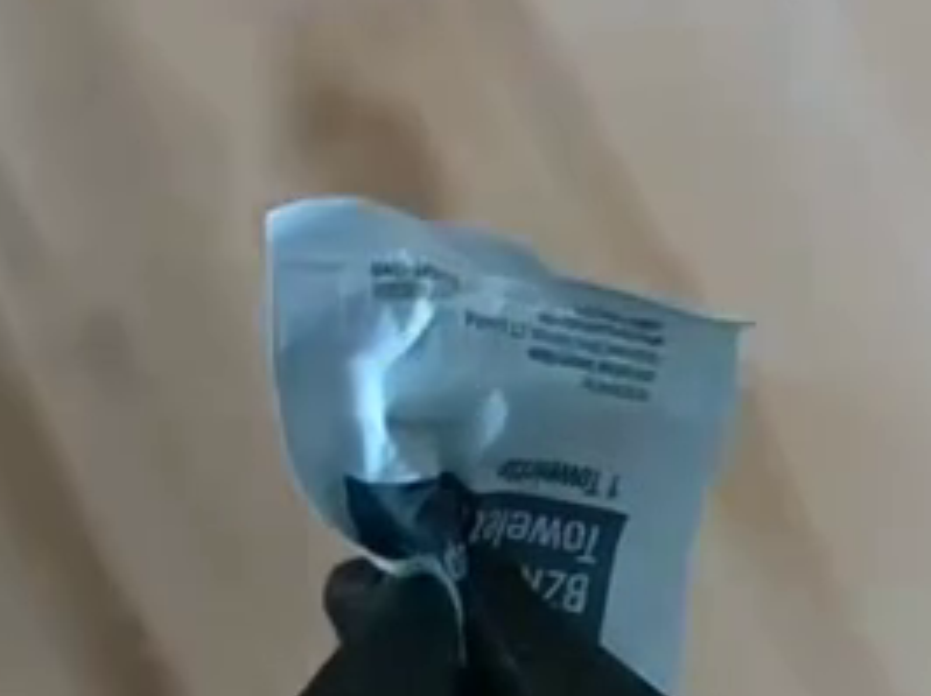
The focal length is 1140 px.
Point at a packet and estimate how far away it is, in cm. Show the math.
Position in the image: (509, 396)
Endpoints: (427, 570), (543, 262)
Span in pixels = sqrt((543 - 427)^2 + (570 - 262)^2) = 329 px
Real span: about 3.1 cm
Distance from the camera = focal length * real span / span in pixels = 1140 * 3.1 / 329 = 10.7 cm
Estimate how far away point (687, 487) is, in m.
0.116
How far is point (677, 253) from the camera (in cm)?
15.6
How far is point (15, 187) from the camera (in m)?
0.172
